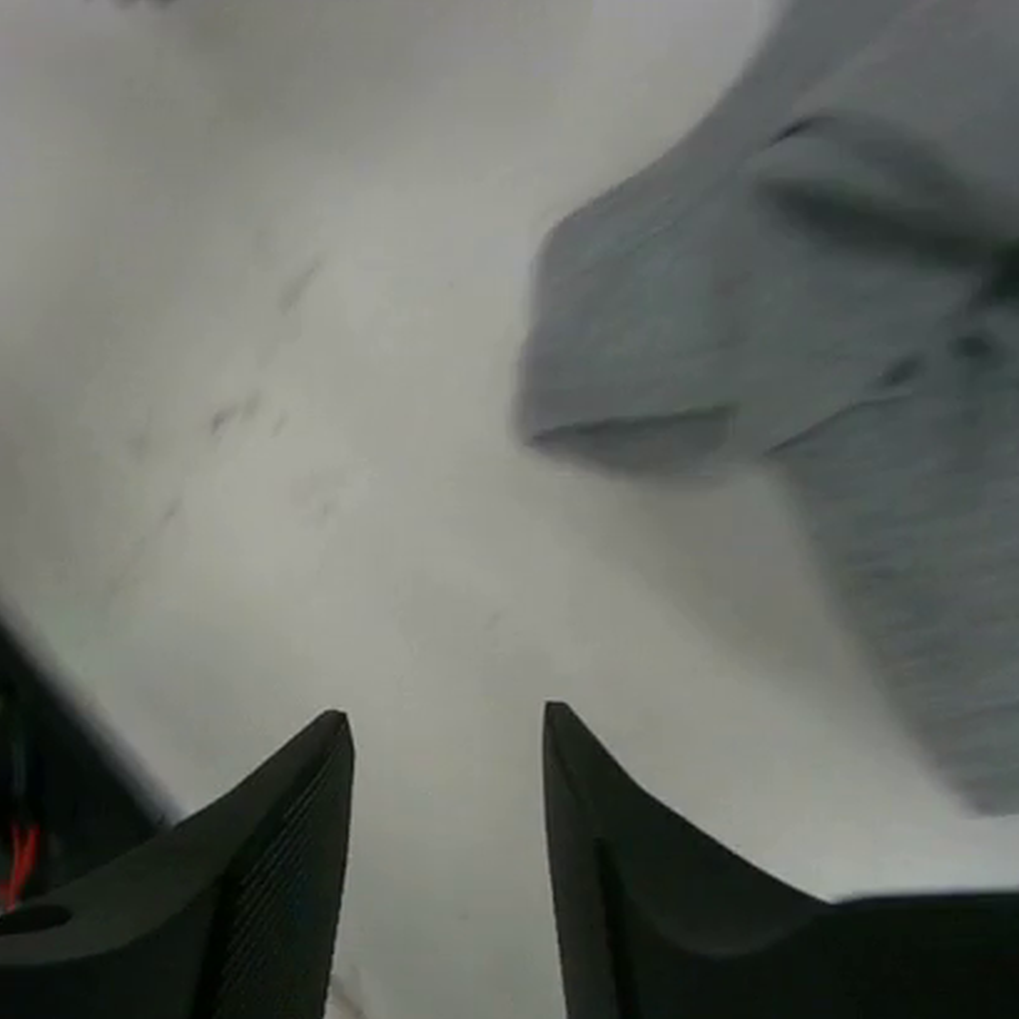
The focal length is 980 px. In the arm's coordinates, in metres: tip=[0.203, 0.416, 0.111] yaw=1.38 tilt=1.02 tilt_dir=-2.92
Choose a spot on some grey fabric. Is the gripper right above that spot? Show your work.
Grey fabric: pixel (947, 270)
Spot straight below the gripper: (678, 693)
Error right in the image ≈ 0.061 m
Error up in the image ≈ 0.082 m
Image right, in the arm's axes = (cos(yaw), sin(yaw)) = (cos(1.38), sin(1.38)) = (0.190, 0.982)
Image up, in the arm's axes = (-sin(yaw), cos(yaw)) = (-0.982, 0.190)
Move = error right × image right + error up × image up = 0.061 × (0.190, 0.982) + 0.082 × (-0.982, 0.190) = (-0.069, 0.075) m
Goal = tip + move = (0.203, 0.416) + (-0.069, 0.075) = (0.134, 0.491) m
Distance to move = √((-0.069)² + 0.075²) = 0.102 m
Lined up (within 0.02 m)? 0.102 ≥ 0.02, so no
